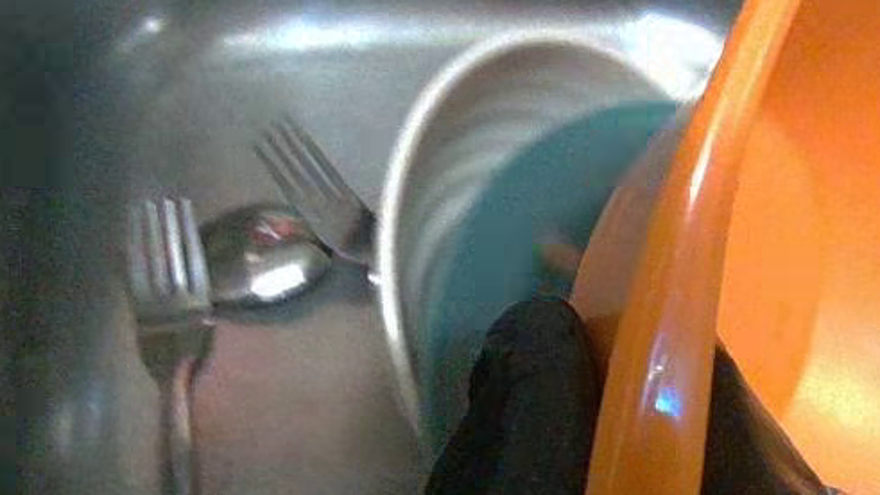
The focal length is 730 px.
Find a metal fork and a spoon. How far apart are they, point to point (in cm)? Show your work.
Metal fork: pixel (167, 262), depth ≈ 22.0 cm
Spoon: pixel (267, 259), depth ≈ 23.1 cm
Gap across the image ≈ 2.7 cm
Depth gap = 23.1 - 22.0 = 1.1 cm
Distance = sqrt(gap across the image^2 + depth gap^2) = sqrt(2.7^2 + 1.1^2) = 2.9 cm
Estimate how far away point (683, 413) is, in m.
0.060
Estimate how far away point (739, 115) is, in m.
0.062
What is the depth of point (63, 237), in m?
0.200
